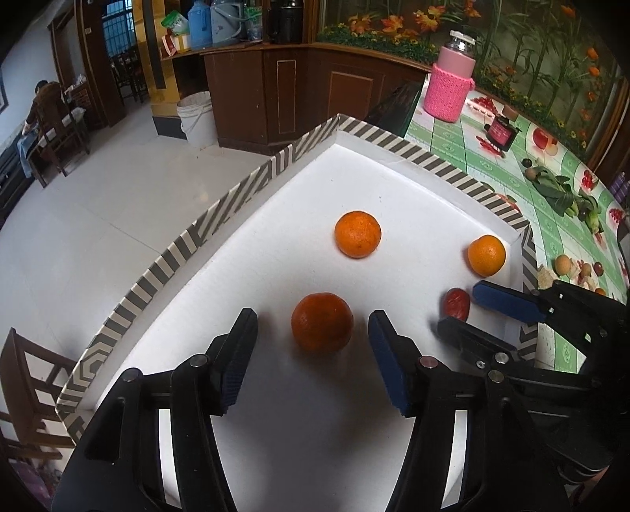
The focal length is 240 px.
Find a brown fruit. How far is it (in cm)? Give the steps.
Location: (322, 320)
Endpoints: (291, 322), (352, 322)
Size in the image = 352 - 291 = 61 px
Real size ≈ 3.1 cm
Distance = focal length × real size / size in the image = 240 × 3.1 / 61 = 12.2 cm
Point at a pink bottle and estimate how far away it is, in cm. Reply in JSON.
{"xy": [451, 82], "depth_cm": 28.8}
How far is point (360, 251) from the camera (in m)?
0.154
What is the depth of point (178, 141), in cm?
159.0
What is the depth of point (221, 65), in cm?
97.6
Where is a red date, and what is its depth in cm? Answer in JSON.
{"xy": [456, 305], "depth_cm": 13.5}
